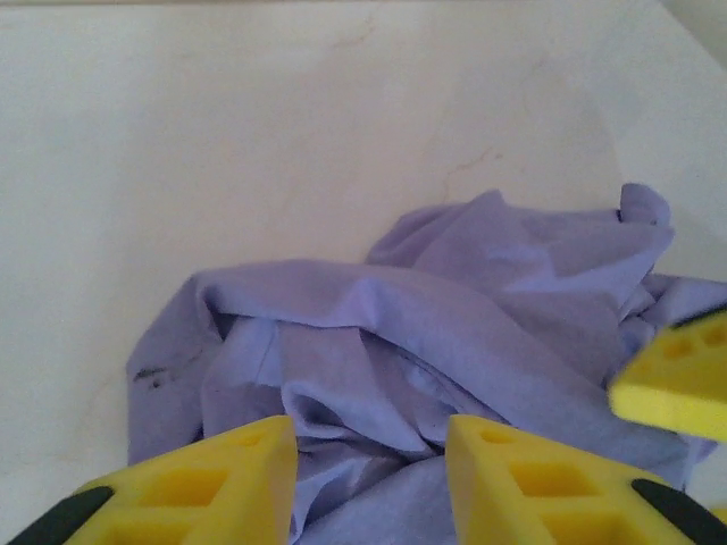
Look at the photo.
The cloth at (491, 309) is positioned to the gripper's right.
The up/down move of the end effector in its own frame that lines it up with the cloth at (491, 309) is 3.8cm down.
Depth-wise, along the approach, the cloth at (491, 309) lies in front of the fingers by 11.8cm.
